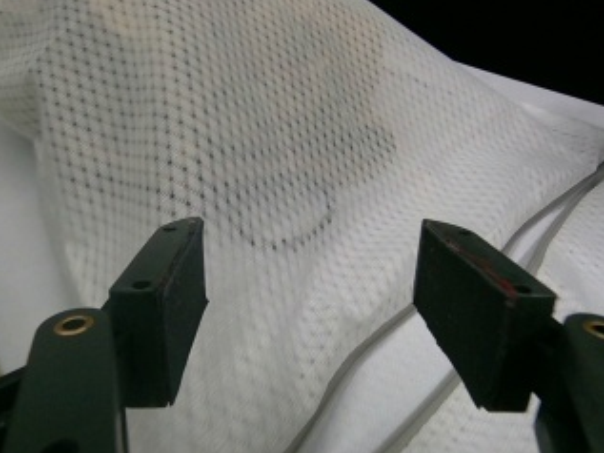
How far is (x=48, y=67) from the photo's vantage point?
0.629 ft

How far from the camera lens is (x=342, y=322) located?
0.193m

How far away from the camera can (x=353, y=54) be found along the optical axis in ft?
0.917

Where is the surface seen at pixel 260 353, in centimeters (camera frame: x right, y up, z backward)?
(-1.8, -5.5, -17.8)

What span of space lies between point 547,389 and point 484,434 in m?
0.108

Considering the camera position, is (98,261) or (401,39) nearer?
(98,261)

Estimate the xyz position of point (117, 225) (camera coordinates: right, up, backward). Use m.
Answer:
(-0.091, 0.000, -0.197)

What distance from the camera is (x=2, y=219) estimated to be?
0.225 metres

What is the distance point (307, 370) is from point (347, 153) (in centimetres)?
14.1

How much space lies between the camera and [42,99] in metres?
0.192

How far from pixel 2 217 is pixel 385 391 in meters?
0.227

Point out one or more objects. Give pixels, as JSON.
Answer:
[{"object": "cord", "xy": [382, 332]}]

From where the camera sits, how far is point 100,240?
0.639 ft

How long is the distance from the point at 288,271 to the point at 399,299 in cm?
5.6

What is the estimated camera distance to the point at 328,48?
26.8cm

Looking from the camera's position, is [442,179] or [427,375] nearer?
[427,375]

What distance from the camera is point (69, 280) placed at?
19.2 cm

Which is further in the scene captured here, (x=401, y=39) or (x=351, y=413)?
(x=401, y=39)
